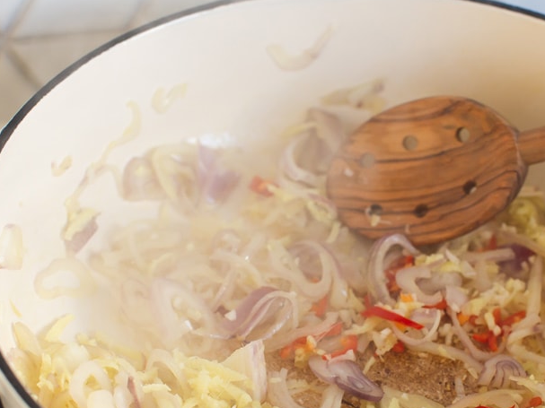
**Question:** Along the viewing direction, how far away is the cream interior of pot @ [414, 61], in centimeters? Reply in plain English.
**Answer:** From the viewpoint of this photo, the cream interior of pot @ [414, 61] is 51.4 cm away.

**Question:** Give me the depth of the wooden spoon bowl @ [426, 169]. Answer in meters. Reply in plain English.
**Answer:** In this image, the depth of the wooden spoon bowl @ [426, 169] is roughly 0.506 m.

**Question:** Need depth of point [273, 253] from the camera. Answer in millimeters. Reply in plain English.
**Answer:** Point [273, 253] lies at roughly 502 mm from the camera.

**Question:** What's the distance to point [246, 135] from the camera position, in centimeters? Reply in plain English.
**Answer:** In camera coordinates, point [246, 135] has a depth of 52.7 cm.

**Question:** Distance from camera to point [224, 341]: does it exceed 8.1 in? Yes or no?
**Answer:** yes

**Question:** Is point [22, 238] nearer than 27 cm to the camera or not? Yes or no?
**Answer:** no

